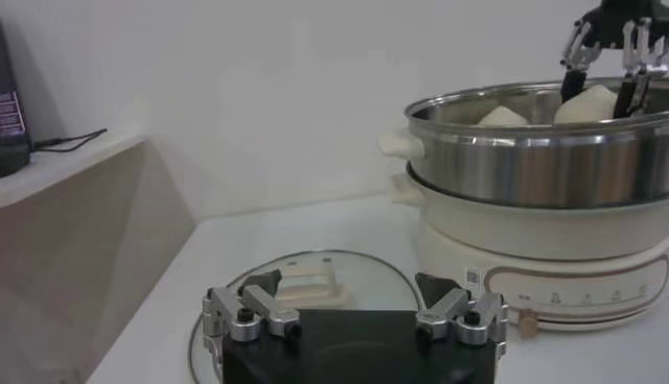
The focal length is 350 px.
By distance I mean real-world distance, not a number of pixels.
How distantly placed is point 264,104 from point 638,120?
569mm

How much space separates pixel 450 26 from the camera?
63.0cm

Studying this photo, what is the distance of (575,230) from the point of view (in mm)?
299

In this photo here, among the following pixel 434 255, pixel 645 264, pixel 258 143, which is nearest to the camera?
pixel 645 264

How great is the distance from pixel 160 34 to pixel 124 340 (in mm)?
518

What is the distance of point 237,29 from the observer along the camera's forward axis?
62.4cm

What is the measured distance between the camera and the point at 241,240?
0.644 meters

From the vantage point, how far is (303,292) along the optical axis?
0.421 m

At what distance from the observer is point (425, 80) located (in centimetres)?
66.5

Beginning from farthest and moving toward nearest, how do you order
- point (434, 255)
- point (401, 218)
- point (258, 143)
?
1. point (258, 143)
2. point (401, 218)
3. point (434, 255)

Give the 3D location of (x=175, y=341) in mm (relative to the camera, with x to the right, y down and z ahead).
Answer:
(-200, 184, 423)

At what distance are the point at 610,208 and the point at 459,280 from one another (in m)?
0.162

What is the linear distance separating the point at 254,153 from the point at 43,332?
0.736 meters

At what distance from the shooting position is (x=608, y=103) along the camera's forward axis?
0.372 m

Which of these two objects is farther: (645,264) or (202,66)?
(202,66)

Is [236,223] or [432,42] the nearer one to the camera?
[432,42]

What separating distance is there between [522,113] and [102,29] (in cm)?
72.8

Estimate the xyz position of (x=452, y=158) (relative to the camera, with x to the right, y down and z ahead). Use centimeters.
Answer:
(11.4, -3.5, 33.7)

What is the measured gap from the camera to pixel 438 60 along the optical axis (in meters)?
0.651

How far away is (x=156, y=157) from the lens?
710 mm

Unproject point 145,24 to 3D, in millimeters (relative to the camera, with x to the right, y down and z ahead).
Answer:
(-346, -307, 618)

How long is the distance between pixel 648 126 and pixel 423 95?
17.55 inches

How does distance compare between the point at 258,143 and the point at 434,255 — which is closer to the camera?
the point at 434,255
